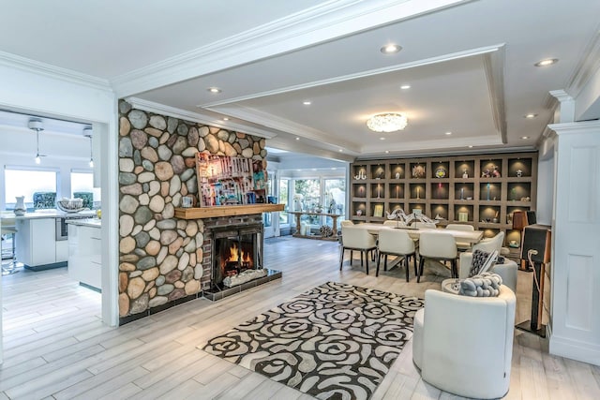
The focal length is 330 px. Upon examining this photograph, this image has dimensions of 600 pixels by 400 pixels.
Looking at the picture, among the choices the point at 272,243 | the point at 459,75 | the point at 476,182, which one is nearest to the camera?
the point at 459,75

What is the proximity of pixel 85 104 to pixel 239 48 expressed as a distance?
193cm

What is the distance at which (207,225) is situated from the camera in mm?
4469

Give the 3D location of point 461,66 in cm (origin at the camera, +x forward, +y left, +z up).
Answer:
(281, -139, 115)

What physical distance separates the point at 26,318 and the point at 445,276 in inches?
235

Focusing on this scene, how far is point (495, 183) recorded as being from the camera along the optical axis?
7301mm

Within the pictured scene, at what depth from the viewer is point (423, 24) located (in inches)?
71.1

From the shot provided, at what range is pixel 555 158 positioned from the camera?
122 inches

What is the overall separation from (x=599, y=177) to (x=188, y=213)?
160 inches

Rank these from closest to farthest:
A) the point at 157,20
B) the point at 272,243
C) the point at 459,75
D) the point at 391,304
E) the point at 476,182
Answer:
the point at 157,20 → the point at 459,75 → the point at 391,304 → the point at 476,182 → the point at 272,243

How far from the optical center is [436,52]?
2172 mm

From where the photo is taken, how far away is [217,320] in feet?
12.1

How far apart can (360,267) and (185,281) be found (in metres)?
3.32

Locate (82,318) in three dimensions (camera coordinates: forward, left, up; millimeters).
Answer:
(3715, 2466, -1353)

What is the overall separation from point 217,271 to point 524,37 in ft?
13.8

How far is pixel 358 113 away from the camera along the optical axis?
4.51m

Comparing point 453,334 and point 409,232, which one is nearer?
point 453,334

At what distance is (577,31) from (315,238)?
842 centimetres

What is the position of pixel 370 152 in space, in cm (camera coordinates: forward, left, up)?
(758, -164, 111)

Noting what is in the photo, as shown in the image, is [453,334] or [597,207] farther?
[597,207]

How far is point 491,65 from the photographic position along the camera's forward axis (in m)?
2.42

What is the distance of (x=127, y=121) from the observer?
139 inches
